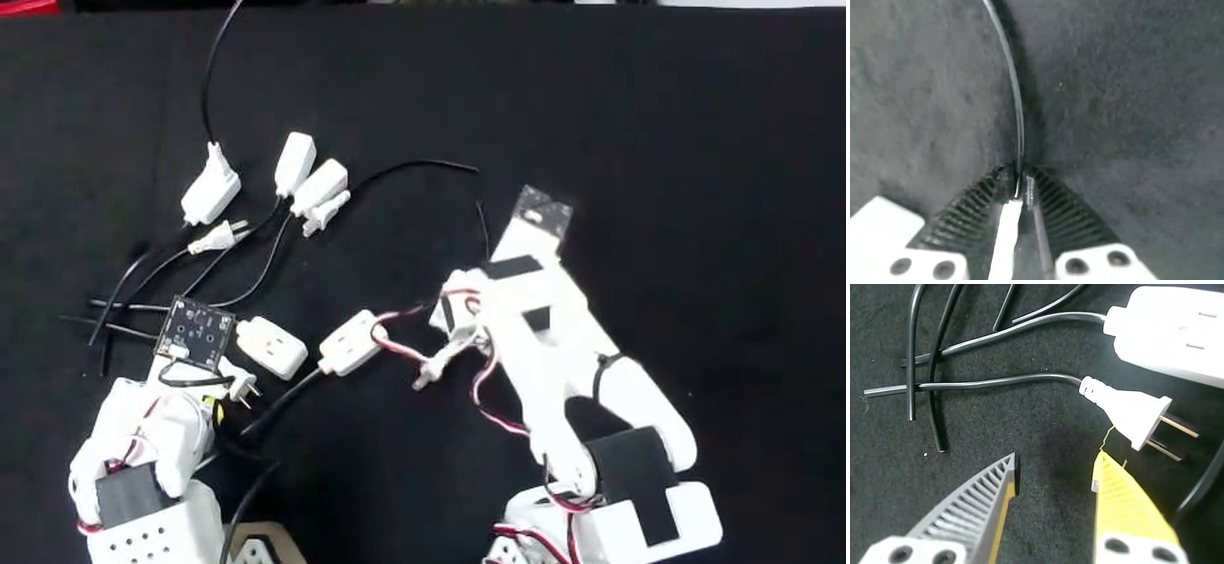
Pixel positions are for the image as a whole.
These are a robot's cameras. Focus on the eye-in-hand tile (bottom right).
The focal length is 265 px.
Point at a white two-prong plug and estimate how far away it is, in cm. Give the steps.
Pixel: (1130, 411)
Edges: (1131, 440), (1143, 393)
Span in pixels = sqrt((1143 - 1131)**2 + (440 - 393)**2) = 49 px
True span ~ 2.1 cm
Distance from the camera = focal length * true span / span in pixels = 265 * 2.1 / 49 = 11.4 cm
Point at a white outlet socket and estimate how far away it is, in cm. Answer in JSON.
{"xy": [1177, 330], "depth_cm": 10.2}
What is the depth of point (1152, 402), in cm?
10.9
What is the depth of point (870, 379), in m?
0.184
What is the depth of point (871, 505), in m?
0.179
